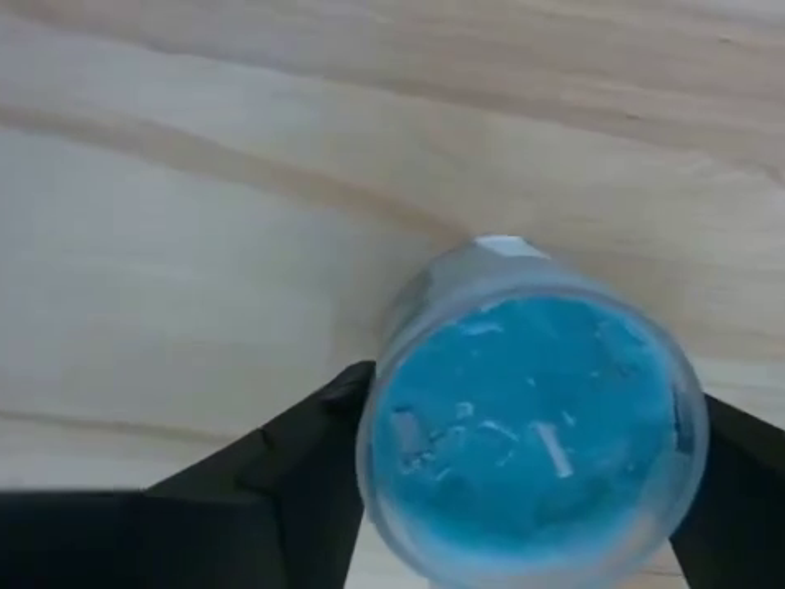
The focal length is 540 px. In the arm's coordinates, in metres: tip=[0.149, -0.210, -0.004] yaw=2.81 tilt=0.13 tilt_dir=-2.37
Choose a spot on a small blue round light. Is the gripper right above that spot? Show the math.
Small blue round light: at (529, 415)
Spot straight below the gripper: (507, 385)
Error right in the picture ≈ -0.001 m
Error up in the picture ≈ 0.008 m (as if seen from straight overhead; perspective puts the point's pixel below the landing spot)
Picture right, in the arm's axes = (cos(yaw), sin(yaw)) = (cos(2.81), sin(2.81)) = (-0.946, 0.326)
Picture up, in the arm's axes = (-sin(yaw), cos(yaw)) = (-0.326, -0.946)
Move = error right × picture right + error up × picture up = -0.001 × (-0.946, 0.326) + 0.008 × (-0.326, -0.946) = (-0.002, -0.008) m
Goal = tip + move = (0.149, -0.210) + (-0.002, -0.008) = (0.147, -0.218) m
Length of the move = √((-0.002)² + (-0.008)²) = 0.008 m
Lined up (within 0.02 m)? 0.008 < 0.02, so yes
